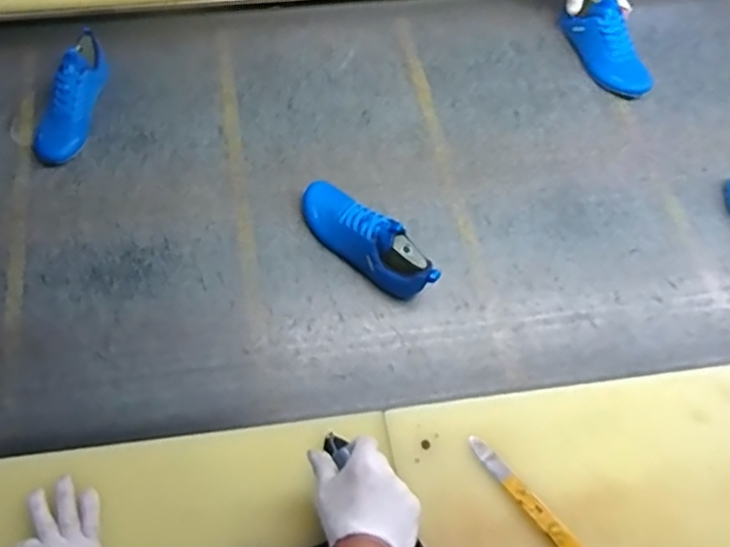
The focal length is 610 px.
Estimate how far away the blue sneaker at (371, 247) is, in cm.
90.4
